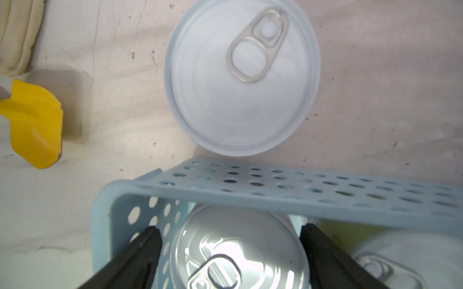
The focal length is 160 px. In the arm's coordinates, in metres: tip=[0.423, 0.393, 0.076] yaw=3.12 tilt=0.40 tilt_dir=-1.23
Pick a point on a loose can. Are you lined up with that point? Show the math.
Loose can: at (241, 75)
Going straight down, the gripper lands at: (229, 233)
Error right in the picture: about 0.007 m
Error up in the picture: about 0.082 m
Picture right, in the arm's axes = (cos(yaw), sin(yaw)) = (cos(3.12), sin(3.12)) = (-1.000, 0.022)
Picture up, in the arm's axes = (-sin(yaw), cos(yaw)) = (-0.022, -1.000)
Move = error right * picture right + error up * picture up = 0.007 * (-1.000, 0.022) + 0.082 * (-0.022, -1.000) = (-0.009, -0.082) m
Target = tip + move = (0.423, 0.393) + (-0.009, -0.082) = (0.414, 0.311) m
Length of the move = sqrt((-0.009)^2 + (-0.082)^2) = 0.082 m
Lined up (within 0.02 m)? 0.082 >= 0.02, so no
